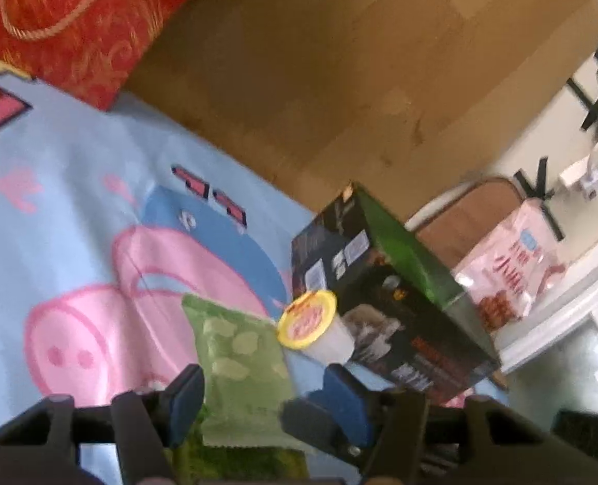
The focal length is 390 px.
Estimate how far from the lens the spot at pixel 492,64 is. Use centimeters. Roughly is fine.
39 centimeters
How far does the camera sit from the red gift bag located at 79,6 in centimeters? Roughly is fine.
21 centimeters
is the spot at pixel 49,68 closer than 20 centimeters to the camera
Nope
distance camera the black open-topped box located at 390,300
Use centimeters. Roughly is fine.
26 centimeters
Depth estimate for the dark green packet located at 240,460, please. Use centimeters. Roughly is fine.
15 centimeters
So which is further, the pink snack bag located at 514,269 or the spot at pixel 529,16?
The pink snack bag located at 514,269
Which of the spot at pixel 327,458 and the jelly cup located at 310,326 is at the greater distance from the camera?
The jelly cup located at 310,326
